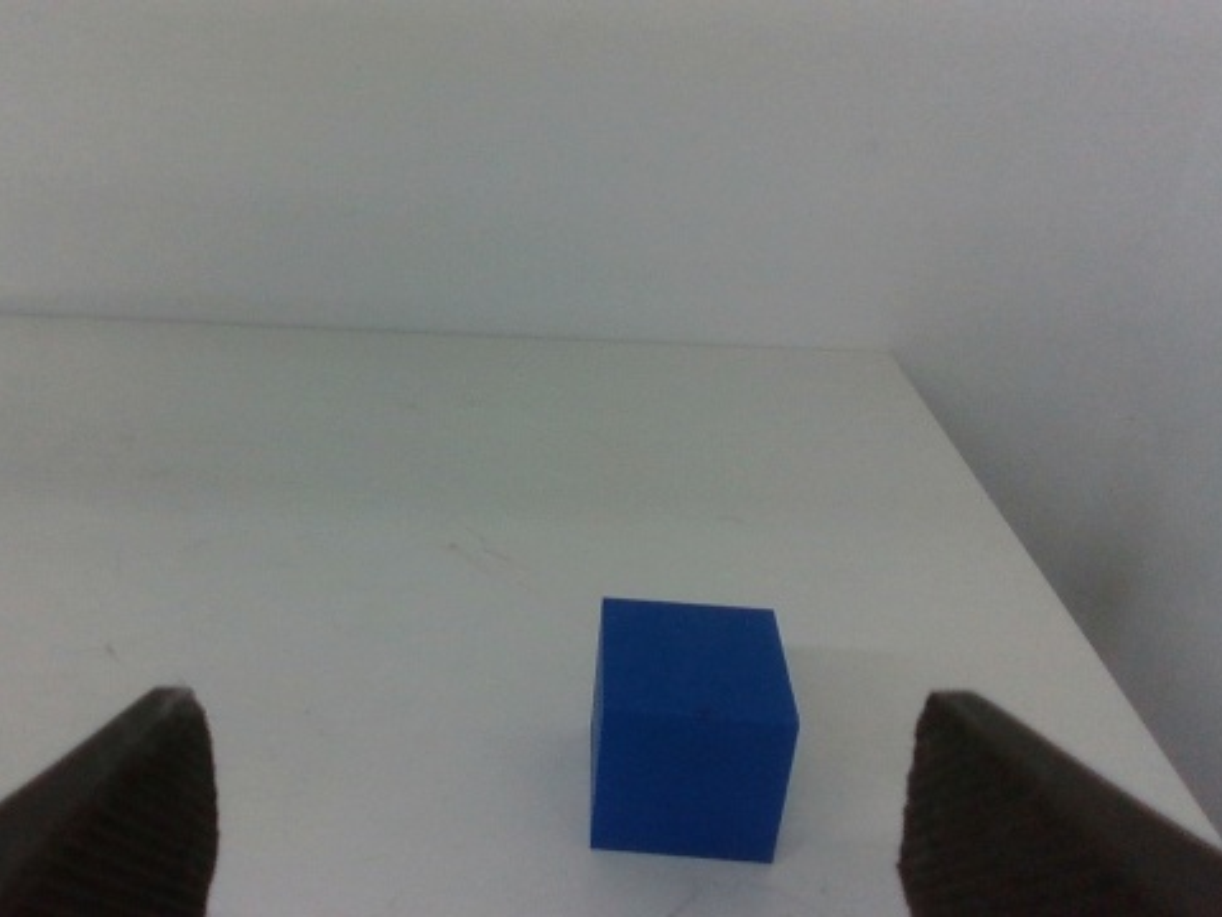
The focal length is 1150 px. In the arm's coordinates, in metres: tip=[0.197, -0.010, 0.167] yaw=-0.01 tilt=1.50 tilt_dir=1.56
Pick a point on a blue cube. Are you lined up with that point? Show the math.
Blue cube: pixel (693, 727)
Spot straight below the gripper: below the picture
Error right in the picture ~ 0.043 m
Error up in the picture ~ 0.140 m
Picture right, in the arm's axes = (cos(yaw), sin(yaw)) = (cos(-0.01), sin(-0.01)) = (1.000, -0.010)
Picture up, in the arm's axes = (-sin(yaw), cos(yaw)) = (0.010, 1.000)
Move = error right * picture right + error up * picture up = 0.043 * (1.000, -0.010) + 0.140 * (0.010, 1.000) = (0.044, 0.140) m
Target = tip + move = (0.197, -0.010) + (0.044, 0.140) = (0.241, 0.130) m
Length of the move = sqrt(0.044**2 + 0.140**2) = 0.147 m
Lined up (within 0.02 m)? 0.147 >= 0.02, so no
